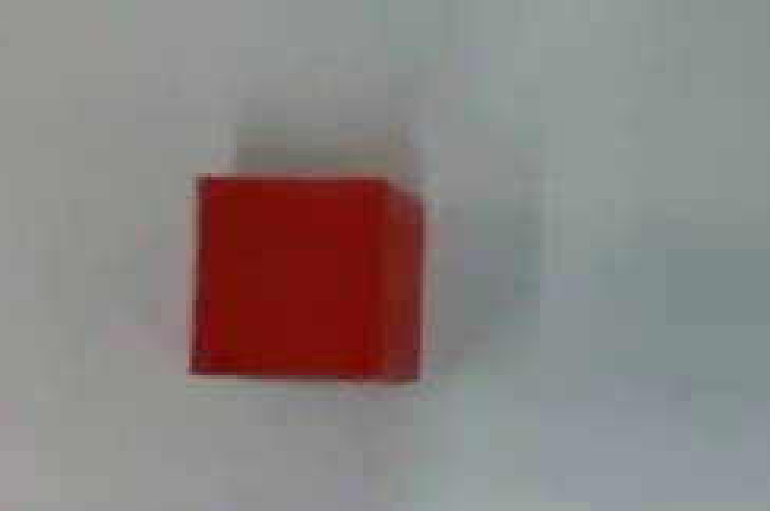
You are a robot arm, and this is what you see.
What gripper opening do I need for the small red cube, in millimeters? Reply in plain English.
The real-world width of the small red cube is close to 36 millimeters.

